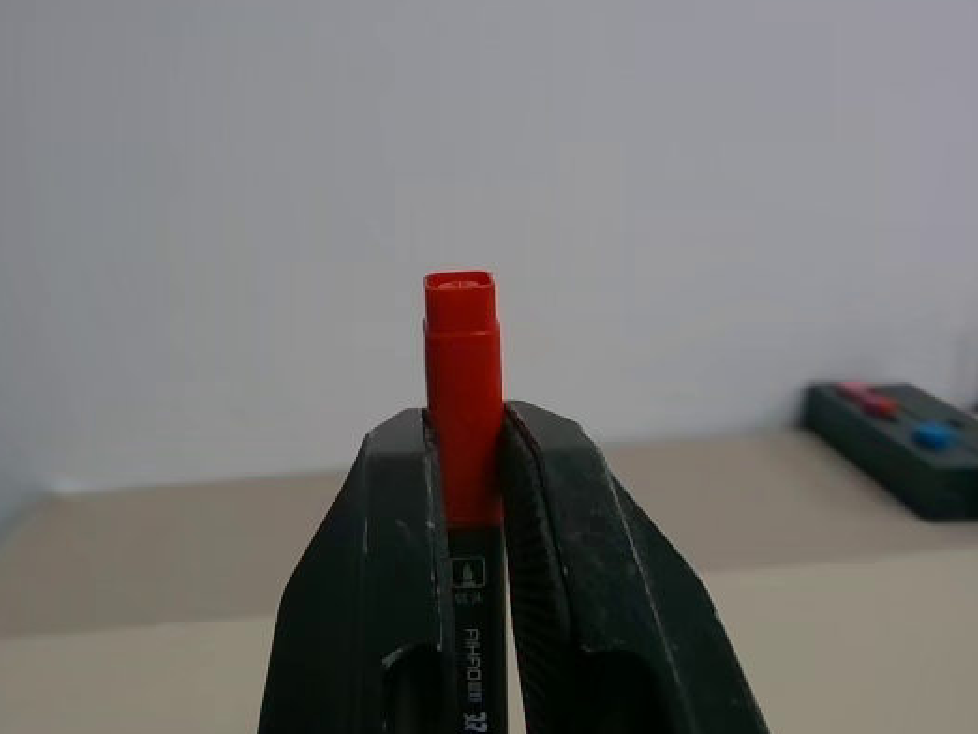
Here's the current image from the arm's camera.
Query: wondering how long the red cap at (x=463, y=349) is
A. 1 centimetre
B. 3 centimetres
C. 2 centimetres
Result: B.
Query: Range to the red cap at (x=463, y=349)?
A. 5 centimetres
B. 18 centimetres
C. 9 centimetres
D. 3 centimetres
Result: C.
